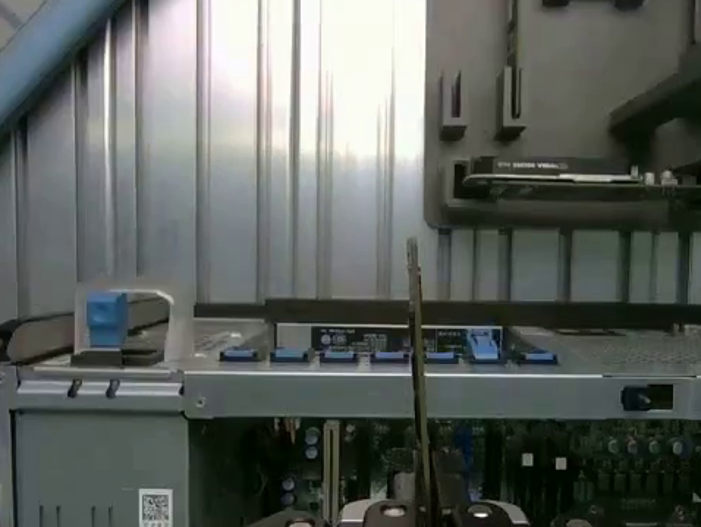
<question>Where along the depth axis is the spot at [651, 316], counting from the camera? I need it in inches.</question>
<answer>13.6 in</answer>
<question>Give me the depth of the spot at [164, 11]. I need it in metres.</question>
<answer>0.378 m</answer>
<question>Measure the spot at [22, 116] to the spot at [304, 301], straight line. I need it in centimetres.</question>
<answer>21.5 cm</answer>
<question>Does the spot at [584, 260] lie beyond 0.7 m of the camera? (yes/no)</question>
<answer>No</answer>
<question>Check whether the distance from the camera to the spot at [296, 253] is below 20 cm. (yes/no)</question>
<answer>No</answer>
